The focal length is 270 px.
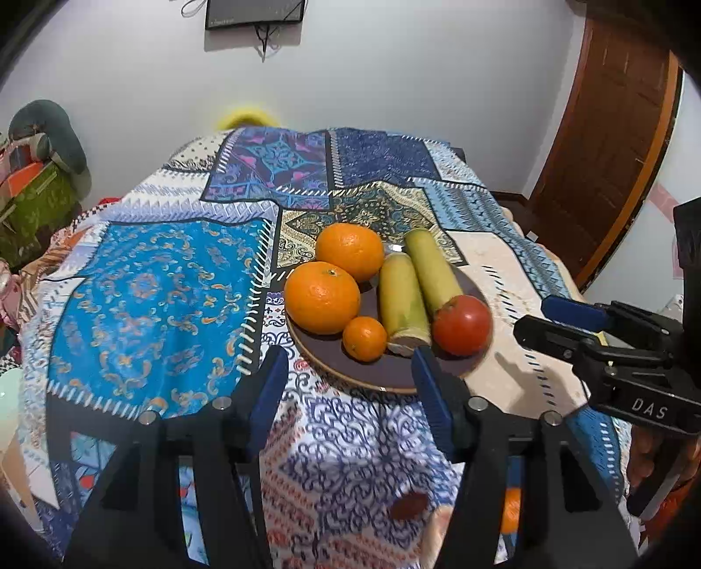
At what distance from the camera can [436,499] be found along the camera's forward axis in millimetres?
139

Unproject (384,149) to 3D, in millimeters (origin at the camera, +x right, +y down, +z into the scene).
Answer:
(64, -260, 484)

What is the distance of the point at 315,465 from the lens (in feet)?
0.504

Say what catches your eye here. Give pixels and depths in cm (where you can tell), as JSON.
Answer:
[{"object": "brown plate", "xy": [333, 363], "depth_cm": 19.1}, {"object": "wooden door", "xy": [614, 131]}, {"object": "red tomato", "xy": [462, 325], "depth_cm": 19.0}]

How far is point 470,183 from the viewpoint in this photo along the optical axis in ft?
1.578

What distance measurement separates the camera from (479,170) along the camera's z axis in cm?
159.6

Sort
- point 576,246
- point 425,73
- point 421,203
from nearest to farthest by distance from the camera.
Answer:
1. point 421,203
2. point 425,73
3. point 576,246

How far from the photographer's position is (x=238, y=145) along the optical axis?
0.403 meters

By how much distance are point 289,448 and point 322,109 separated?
1.300m

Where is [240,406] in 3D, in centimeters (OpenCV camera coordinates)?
(-3.5, 3.9, 7.4)

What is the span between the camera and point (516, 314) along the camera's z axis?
273 millimetres

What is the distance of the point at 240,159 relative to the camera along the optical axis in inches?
15.10

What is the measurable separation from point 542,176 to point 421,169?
1897mm

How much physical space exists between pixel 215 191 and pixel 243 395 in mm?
356

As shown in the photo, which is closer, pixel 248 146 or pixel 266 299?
pixel 266 299

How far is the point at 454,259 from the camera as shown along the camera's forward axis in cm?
32.8

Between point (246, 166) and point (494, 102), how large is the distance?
63.37 inches

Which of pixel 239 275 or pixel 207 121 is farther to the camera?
pixel 207 121
